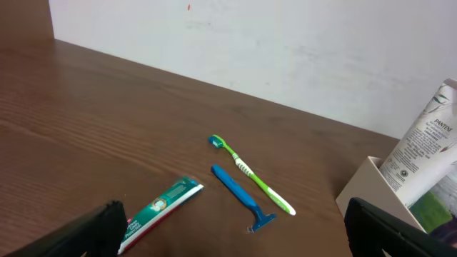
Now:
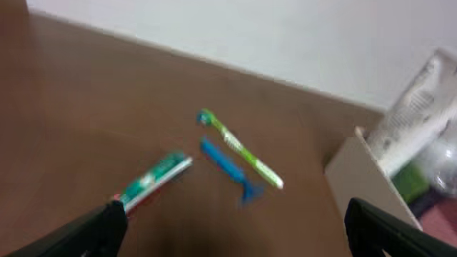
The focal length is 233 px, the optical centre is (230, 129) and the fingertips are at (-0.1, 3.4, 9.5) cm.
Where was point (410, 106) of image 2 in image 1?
[426, 136]
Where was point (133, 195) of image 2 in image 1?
[143, 221]
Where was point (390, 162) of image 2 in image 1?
[406, 191]
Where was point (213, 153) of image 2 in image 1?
[224, 179]
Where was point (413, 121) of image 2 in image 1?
[430, 152]
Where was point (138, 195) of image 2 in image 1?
[148, 221]
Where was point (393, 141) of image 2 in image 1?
[409, 172]
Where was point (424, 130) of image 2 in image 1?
[442, 160]
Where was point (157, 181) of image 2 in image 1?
[167, 206]
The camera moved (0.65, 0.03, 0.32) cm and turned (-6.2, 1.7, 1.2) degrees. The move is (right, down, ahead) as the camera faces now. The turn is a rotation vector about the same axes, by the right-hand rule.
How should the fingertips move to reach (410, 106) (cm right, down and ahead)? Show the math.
In image 1: (426, 136)
Lens distortion: small
Corrected for the turn = (426, 136) rotated by (6.2, -1.7, -1.2) degrees = (415, 107)
Shift in x = 415 − 410 = 5 px, too small to triangulate
Depth ≈ 25.7 cm
Right of the camera ≈ 20.2 cm
Down from the camera ≈ -2.5 cm
Offset = (right, down, depth) − fingertips = (20.2, -2.5, 25.7) − (-0.1, 3.4, 9.5) = (20.3, -5.9, 16.2) cm
Would closing now pinch that exact spot? no
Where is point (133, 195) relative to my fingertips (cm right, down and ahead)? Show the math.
In image 1: (143, 221)
Lens distortion: small
Corrected for the turn = (143, 221) rotated by (6.2, -1.7, -1.2) degrees = (140, 196)
Shift in x = 140 − 133 = 7 px, too small to triangulate
Depth ≈ 24.0 cm
Right of the camera = (x − centre x) × depth ÷ focal length = (133 − 230) × 24.0 ÷ 233 = -10.0 cm
Down from the camera = (y − centre y) × depth ÷ focal length = (195 − 129) × 24.0 ÷ 233 = 6.8 cm
Offset = (right, down, depth) − fingertips = (-10.0, 6.8, 24.0) − (-0.1, 3.4, 9.5) = (-9.9, 3.4, 14.5) cm
Would closing now pinch that exact spot? no
